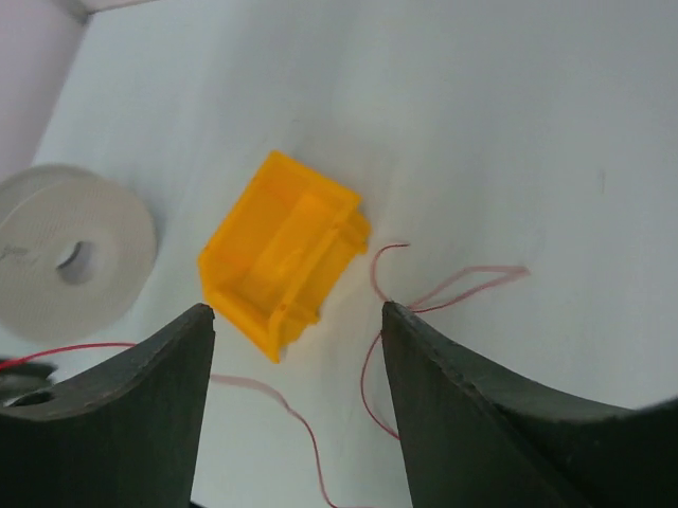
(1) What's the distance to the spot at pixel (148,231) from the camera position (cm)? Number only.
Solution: 55.5
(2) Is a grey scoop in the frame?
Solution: no
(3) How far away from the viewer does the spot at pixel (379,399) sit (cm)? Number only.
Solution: 43.3
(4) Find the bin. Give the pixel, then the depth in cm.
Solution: (286,249), 51.6 cm
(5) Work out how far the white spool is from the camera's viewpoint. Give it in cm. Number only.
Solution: 48.5
